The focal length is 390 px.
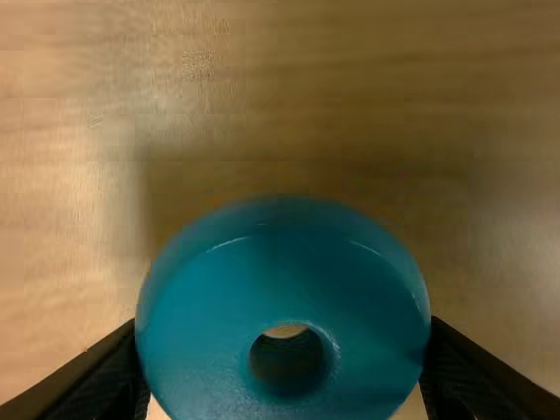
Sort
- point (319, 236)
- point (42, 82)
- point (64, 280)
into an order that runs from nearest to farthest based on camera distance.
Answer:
point (319, 236)
point (42, 82)
point (64, 280)

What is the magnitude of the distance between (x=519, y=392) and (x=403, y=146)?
6.4 centimetres

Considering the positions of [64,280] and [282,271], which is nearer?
[282,271]

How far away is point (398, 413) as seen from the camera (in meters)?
0.146

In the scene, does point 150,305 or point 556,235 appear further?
point 556,235

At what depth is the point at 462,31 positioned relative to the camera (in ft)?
0.309

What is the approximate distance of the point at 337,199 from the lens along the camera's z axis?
0.356 feet

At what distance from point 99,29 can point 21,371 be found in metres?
0.106

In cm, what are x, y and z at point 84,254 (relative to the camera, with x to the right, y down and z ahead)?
(-5.4, 1.2, 10.7)

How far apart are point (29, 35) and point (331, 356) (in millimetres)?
95

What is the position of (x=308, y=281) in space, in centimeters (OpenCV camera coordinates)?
(0.5, 1.3, 6.9)

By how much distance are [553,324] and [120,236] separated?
0.148m

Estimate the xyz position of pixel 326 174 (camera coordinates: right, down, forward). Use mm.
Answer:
(13, -10, 105)

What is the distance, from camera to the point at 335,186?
4.21 inches

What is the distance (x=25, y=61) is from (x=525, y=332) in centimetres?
17.2

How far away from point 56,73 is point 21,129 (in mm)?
17

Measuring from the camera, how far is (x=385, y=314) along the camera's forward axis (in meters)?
0.073

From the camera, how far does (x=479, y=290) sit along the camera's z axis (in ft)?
0.416

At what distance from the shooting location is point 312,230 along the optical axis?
0.224 feet

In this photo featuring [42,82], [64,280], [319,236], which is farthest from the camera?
[64,280]

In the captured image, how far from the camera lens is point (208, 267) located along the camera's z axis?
0.223ft

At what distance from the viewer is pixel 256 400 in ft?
0.251

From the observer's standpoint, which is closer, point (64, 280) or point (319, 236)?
point (319, 236)
